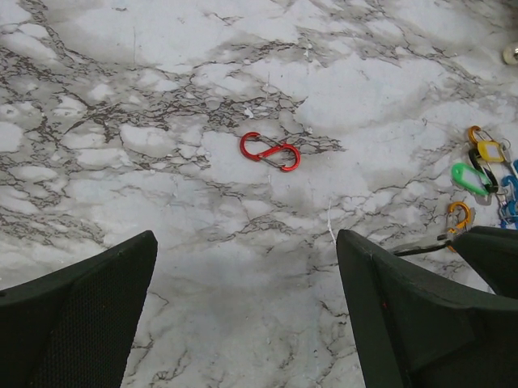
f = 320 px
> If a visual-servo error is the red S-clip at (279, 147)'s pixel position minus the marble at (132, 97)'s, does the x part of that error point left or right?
Right.
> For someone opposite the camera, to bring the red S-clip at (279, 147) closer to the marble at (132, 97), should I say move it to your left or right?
Right.
